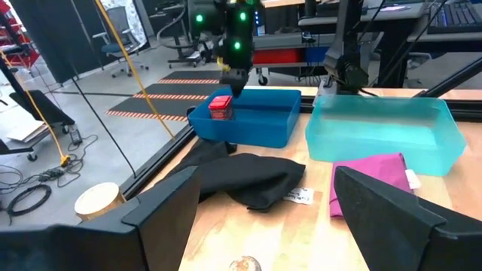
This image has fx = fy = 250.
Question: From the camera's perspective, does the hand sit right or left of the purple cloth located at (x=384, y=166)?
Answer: Left.

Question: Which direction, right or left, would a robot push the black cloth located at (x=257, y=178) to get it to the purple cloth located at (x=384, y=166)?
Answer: Right.

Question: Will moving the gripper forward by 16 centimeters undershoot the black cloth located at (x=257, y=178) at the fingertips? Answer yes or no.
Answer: Yes.

